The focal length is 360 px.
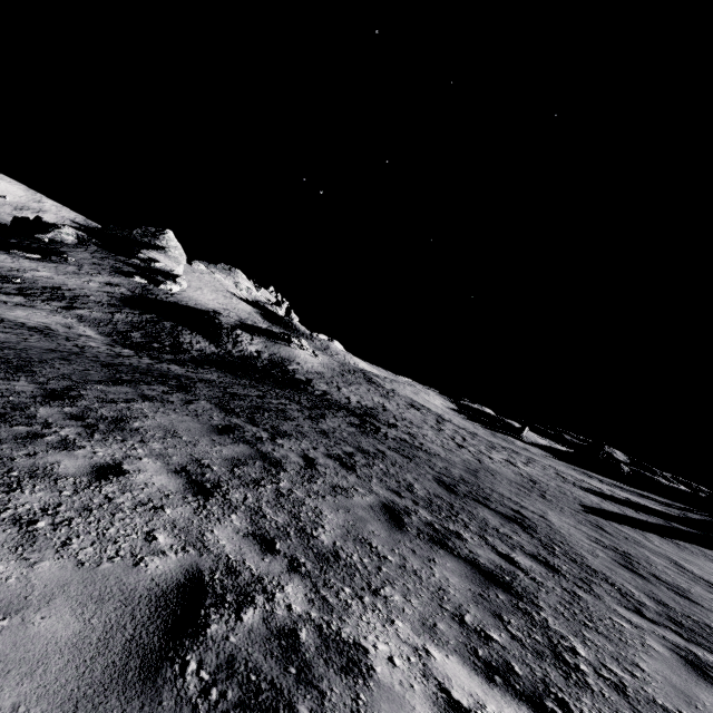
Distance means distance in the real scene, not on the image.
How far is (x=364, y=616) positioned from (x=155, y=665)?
1.67m

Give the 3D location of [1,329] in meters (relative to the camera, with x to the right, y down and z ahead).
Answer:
(-13.02, -1.00, 13.08)

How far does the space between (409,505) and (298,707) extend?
520 cm

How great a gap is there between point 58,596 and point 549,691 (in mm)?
3700

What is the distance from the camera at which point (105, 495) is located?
3520 mm

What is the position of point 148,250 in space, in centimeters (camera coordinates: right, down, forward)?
(-3923, -2009, 6731)

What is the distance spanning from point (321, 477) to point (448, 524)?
2.46 metres

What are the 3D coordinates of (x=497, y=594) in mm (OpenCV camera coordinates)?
(1717, 2898, 4344)

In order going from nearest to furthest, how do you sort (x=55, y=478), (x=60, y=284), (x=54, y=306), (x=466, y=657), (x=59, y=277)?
(x=466, y=657)
(x=55, y=478)
(x=54, y=306)
(x=60, y=284)
(x=59, y=277)

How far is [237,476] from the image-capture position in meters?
5.39

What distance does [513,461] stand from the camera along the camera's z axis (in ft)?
71.2

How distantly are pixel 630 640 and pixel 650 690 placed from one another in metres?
1.08

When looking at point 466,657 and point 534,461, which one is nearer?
point 466,657

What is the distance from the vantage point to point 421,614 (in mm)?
3422

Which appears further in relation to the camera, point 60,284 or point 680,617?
point 60,284

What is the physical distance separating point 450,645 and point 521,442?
58.5 metres

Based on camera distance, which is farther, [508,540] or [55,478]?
[508,540]

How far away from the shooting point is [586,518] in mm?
12016

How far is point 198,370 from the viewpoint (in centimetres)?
2006

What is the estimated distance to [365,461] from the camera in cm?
922

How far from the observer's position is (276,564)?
11.2 feet

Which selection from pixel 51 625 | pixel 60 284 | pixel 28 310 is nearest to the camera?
pixel 51 625

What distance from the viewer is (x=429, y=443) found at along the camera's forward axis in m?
17.0
